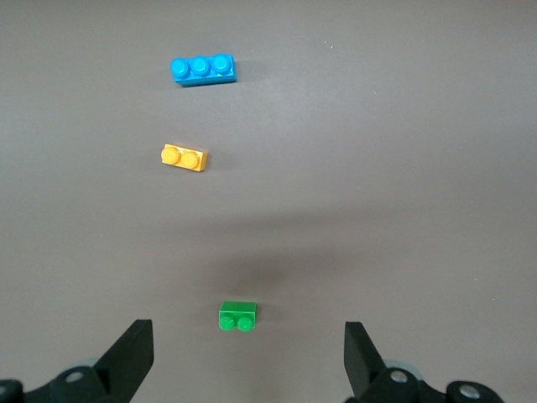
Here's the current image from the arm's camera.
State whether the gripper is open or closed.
Open
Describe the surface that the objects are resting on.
They are on a plain, smooth grey surface.
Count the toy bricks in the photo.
Three
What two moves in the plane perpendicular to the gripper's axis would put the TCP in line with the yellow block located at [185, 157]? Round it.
Approximately 5in to the left and 4in up.
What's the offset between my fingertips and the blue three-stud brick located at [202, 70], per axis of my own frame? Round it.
Shift 4in to the left, 9in up and 14in forward.
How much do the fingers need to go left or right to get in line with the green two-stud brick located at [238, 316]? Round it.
I'd say 2in to the left.
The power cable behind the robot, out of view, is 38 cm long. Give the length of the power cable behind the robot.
38 cm
